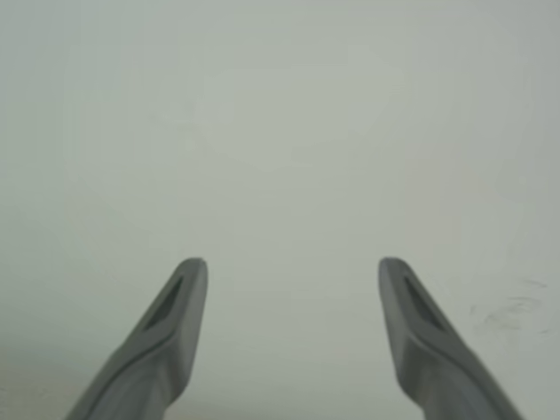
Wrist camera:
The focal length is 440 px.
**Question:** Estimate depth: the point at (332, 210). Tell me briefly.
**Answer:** Maybe 53.4 centimetres.

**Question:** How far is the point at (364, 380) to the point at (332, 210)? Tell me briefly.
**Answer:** Straight line: 23.6 centimetres.

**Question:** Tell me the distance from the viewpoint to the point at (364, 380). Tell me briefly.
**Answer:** 56.6 centimetres from the camera.

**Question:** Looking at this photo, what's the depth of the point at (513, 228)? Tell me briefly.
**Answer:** It's 50.9 centimetres away.

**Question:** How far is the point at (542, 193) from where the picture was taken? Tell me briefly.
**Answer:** I'd estimate 49.8 centimetres.

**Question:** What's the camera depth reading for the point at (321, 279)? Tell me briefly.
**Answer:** It's roughly 55.0 centimetres from the lens.

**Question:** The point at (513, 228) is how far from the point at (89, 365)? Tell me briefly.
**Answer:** Approximately 59.9 centimetres.

